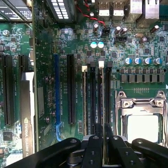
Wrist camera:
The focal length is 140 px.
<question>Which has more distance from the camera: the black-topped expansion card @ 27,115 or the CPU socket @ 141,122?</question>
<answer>The CPU socket</answer>
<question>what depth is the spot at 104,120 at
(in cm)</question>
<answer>18.3 cm</answer>
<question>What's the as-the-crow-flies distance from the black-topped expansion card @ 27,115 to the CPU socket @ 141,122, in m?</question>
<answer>0.142 m</answer>
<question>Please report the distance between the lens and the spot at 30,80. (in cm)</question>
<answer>11.8 cm</answer>
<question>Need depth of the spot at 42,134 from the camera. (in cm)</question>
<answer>12.8 cm</answer>
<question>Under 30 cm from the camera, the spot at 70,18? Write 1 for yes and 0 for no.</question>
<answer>1</answer>
